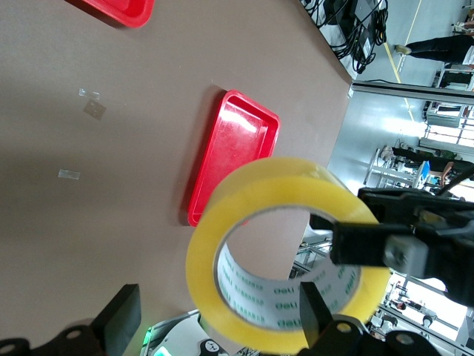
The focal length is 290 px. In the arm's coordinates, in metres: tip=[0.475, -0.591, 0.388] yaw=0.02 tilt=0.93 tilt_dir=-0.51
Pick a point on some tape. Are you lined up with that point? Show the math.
Tape: pixel (252, 309)
Spot straight below the gripper: (12, 139)
Error right in the picture ≈ 0.041 m
Error up in the picture ≈ -0.066 m
Picture right, in the arm's axes = (cos(yaw), sin(yaw)) = (cos(0.02), sin(0.02)) = (1.000, 0.020)
Picture up, in the arm's axes = (-sin(yaw), cos(yaw)) = (-0.020, 1.000)
Move = error right × picture right + error up × picture up = 0.041 × (1.000, 0.020) + (-0.066) × (-0.020, 1.000) = (0.042, -0.065) m
Target = tip + move = (0.475, -0.591) + (0.042, -0.065) = (0.517, -0.656) m
Length of the move = √(0.042² + (-0.065)²) = 0.077 m
Lined up (within 0.02 m)? 0.077 ≥ 0.02, so no
